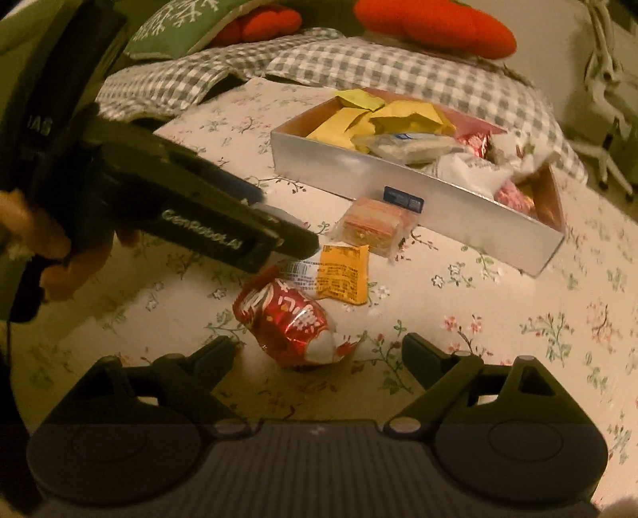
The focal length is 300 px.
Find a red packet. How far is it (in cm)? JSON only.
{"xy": [289, 324], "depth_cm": 13.8}
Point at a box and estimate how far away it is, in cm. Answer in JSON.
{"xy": [486, 225], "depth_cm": 19.0}
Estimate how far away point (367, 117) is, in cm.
27.1
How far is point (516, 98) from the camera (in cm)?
34.0
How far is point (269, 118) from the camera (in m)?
0.363
